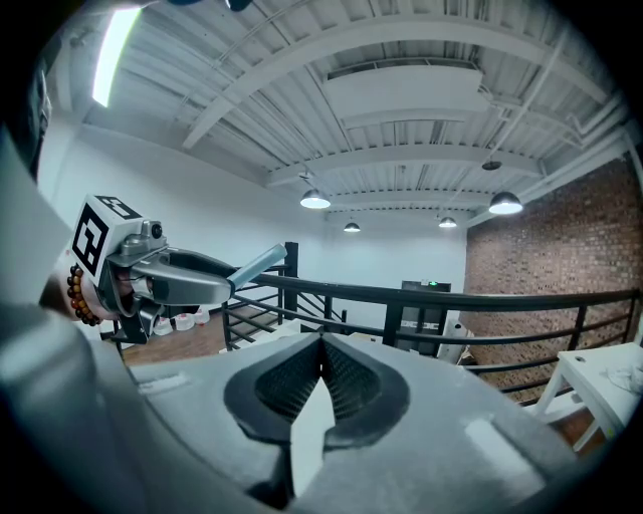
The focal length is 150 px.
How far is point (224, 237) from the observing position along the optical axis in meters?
2.703

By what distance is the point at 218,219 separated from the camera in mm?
2531

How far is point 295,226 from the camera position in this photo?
4.763 m

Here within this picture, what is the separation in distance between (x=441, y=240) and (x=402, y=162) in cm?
437.2

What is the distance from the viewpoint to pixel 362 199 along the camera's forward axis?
14.620ft

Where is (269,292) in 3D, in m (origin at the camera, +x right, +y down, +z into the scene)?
(-1.340, 0.910, 3.730)

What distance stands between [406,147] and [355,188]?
2.153 metres

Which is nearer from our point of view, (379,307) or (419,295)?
(419,295)

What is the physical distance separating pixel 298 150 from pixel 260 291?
317.9cm

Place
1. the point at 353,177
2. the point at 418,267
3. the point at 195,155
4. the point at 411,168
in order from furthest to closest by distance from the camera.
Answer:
1. the point at 418,267
2. the point at 353,177
3. the point at 411,168
4. the point at 195,155

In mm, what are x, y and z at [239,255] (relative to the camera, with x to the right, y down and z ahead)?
(-1801, -40, 3084)

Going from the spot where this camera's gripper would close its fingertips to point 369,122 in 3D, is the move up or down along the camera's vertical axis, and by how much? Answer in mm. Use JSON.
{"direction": "up", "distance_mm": 1661}

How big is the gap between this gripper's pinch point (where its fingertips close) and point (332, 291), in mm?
705

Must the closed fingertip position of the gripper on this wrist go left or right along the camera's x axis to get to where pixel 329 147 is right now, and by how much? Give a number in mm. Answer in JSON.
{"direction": "right", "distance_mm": 135}

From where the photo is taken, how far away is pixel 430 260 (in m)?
5.201

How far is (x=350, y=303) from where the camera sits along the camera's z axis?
5.927 meters

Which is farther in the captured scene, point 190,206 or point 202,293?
point 190,206

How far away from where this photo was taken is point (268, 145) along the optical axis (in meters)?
2.313

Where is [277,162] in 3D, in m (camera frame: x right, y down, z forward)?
(-0.949, -2.050, 2.884)

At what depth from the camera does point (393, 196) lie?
13.266 ft

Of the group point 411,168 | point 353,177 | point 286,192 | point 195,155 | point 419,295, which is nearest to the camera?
point 419,295

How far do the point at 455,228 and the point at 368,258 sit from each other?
146.77 inches

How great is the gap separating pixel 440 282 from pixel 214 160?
7837 millimetres

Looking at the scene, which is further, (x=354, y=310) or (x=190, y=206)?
(x=354, y=310)

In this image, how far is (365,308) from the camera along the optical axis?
569.1cm

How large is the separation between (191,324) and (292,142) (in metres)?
3.454

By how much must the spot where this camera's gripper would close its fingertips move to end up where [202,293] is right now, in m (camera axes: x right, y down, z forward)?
(-0.106, -0.018, 0.014)
